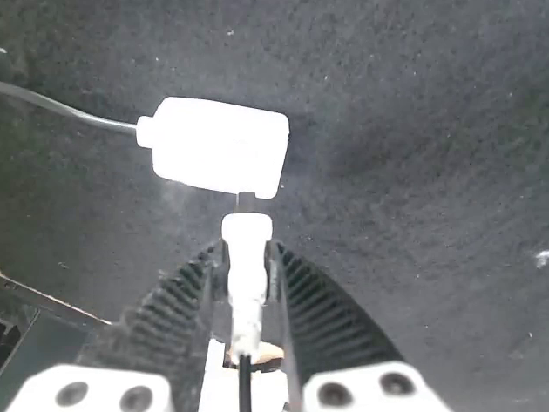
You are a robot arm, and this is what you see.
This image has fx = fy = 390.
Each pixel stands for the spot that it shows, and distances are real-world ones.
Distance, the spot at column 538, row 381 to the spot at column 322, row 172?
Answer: about 213 millimeters
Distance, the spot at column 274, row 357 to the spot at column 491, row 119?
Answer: about 195 millimeters
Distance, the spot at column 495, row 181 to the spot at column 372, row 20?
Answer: about 84 millimeters
